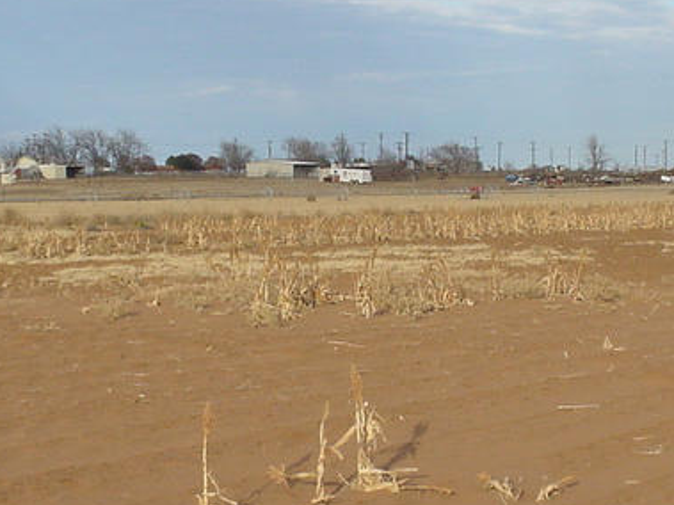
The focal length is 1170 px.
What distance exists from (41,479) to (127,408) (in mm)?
1788

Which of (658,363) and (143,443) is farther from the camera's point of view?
(658,363)

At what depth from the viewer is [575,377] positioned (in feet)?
30.2

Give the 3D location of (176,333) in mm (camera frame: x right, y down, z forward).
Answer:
(-1657, 839, 12169)

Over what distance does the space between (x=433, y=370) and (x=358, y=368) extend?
0.63 metres

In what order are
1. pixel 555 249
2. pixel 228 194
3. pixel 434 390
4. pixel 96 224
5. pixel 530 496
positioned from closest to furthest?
pixel 530 496 < pixel 434 390 < pixel 555 249 < pixel 96 224 < pixel 228 194

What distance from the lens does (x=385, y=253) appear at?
24.6 meters

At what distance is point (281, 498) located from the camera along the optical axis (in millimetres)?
6259

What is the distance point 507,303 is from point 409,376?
5.13 metres

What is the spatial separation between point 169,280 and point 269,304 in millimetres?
5398

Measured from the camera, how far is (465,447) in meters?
7.23

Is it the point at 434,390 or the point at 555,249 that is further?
the point at 555,249

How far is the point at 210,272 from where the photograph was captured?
19.4 metres

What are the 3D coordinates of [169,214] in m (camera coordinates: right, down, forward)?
(-6.40, -1.46, 45.01)

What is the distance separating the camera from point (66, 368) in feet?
32.7

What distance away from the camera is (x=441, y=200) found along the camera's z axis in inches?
2594

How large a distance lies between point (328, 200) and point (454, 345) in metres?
55.5

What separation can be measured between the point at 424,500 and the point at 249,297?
876cm

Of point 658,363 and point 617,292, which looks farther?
point 617,292

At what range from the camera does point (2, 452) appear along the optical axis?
721 cm

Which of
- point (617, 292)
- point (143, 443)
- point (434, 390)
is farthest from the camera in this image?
point (617, 292)

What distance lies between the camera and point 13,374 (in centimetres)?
978

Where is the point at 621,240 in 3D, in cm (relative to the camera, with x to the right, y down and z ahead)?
(707, -29, 2911)
